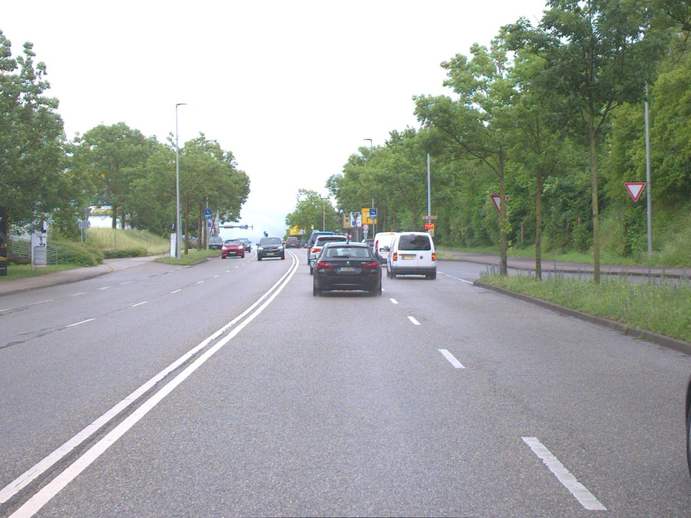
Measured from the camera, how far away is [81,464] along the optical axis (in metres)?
9.81

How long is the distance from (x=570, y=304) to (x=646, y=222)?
3083 centimetres

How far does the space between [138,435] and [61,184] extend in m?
49.3

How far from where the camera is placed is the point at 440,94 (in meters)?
47.8

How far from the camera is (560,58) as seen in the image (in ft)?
106

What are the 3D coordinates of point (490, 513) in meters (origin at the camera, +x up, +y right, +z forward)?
(-1.40, 0.81, 8.20)

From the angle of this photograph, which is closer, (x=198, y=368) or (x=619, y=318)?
(x=198, y=368)

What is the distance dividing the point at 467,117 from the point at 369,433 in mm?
36466

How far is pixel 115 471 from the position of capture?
9.65 m

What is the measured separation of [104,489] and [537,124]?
32153 millimetres

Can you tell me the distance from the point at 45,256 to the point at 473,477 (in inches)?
2639

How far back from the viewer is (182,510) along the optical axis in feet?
27.0

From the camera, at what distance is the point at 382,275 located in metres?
38.4

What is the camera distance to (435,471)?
9.58 m

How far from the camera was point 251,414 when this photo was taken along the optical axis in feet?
41.5

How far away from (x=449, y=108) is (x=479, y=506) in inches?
1560

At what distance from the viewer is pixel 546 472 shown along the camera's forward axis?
9.58 m

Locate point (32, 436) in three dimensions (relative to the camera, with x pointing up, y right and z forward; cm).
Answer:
(-136, -241, 1142)

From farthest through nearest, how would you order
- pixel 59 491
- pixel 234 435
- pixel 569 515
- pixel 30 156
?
1. pixel 30 156
2. pixel 234 435
3. pixel 59 491
4. pixel 569 515

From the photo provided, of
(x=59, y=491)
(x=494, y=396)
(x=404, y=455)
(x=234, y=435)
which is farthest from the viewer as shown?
(x=494, y=396)

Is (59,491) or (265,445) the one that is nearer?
(59,491)

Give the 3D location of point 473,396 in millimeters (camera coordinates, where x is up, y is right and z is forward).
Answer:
(-1320, 1245, 14319)

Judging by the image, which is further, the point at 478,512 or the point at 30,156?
the point at 30,156
